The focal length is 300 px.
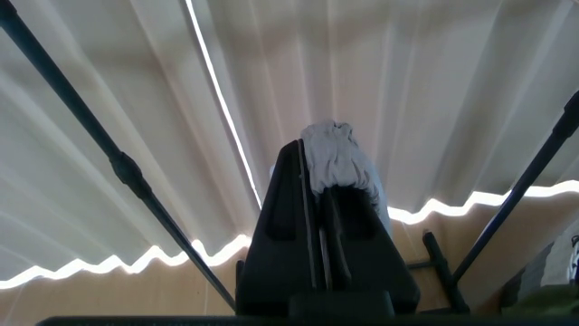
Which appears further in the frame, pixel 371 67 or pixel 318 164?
pixel 371 67

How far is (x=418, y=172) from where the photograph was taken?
3.288 feet

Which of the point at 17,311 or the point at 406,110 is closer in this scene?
the point at 406,110

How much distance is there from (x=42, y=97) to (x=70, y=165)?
0.245 meters

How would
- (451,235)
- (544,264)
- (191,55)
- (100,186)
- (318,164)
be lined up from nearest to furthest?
(318,164) → (191,55) → (544,264) → (100,186) → (451,235)

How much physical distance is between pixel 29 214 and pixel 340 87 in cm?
106.5

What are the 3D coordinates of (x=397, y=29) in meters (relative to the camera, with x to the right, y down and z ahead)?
(0.241, -0.285, 0.620)

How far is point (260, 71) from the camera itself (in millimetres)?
667

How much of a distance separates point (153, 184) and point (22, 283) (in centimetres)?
92.6

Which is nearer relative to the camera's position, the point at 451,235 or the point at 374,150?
the point at 374,150

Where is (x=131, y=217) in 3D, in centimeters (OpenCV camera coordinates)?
(-55.0, 19.7, 105.2)

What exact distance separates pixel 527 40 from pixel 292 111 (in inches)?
22.43

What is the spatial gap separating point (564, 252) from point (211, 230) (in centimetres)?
104.2

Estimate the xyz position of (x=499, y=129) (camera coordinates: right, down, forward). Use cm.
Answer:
(65.7, -10.1, 88.2)

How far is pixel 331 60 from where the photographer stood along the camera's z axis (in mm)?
665

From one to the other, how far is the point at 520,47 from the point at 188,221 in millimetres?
1095

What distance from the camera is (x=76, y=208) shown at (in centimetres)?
96.8

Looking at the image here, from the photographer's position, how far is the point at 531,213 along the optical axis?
115.7 centimetres

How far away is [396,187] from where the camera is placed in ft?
3.479

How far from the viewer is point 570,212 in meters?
1.136

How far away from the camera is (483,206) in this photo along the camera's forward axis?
1.210 metres

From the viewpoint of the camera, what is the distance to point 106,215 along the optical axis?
1024 millimetres

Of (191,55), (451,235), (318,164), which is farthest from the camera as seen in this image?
(451,235)
